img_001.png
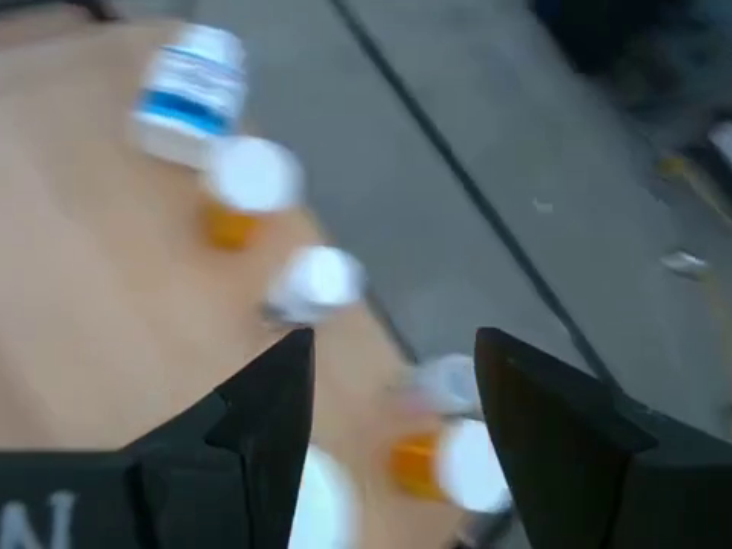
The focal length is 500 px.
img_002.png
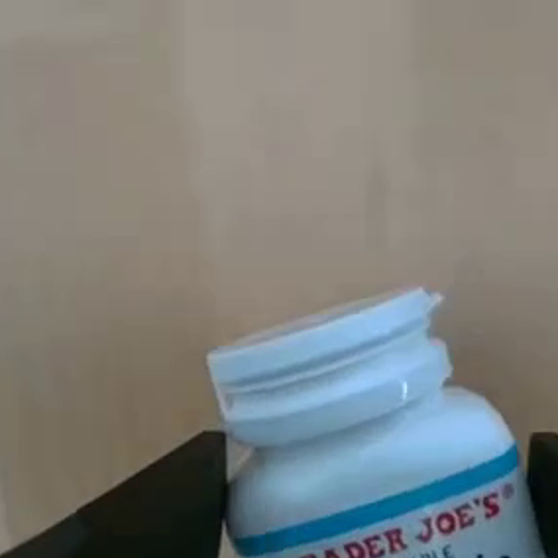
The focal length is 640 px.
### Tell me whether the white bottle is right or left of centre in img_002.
Right

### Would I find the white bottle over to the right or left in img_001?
Left

